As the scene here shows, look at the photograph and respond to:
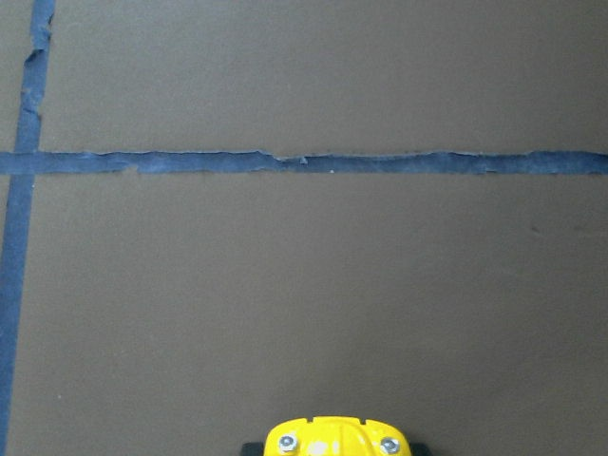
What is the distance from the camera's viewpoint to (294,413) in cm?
16.1

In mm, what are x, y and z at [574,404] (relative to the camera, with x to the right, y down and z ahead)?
(98, 63, 159)

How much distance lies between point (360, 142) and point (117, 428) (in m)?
0.142

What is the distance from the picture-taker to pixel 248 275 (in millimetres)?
170

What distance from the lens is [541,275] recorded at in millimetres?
167

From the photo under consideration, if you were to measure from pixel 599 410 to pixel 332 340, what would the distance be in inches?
3.92

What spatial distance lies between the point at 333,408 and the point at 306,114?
11.4 cm

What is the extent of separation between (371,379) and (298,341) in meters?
0.030

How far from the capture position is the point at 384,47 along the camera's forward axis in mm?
185

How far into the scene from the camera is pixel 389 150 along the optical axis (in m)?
0.177

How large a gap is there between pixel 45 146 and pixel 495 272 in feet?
0.610

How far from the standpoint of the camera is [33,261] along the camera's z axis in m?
0.173

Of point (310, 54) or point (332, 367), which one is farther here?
point (310, 54)

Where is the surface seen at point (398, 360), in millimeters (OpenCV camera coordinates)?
(35, 48, 163)

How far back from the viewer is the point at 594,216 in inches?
6.70

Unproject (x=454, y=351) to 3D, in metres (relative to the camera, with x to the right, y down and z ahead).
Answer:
(0.055, 0.045, 0.163)

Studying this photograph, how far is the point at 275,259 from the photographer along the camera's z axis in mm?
171

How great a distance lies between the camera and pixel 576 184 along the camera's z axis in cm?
17.3

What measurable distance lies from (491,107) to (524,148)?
21mm

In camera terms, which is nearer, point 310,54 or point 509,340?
point 509,340
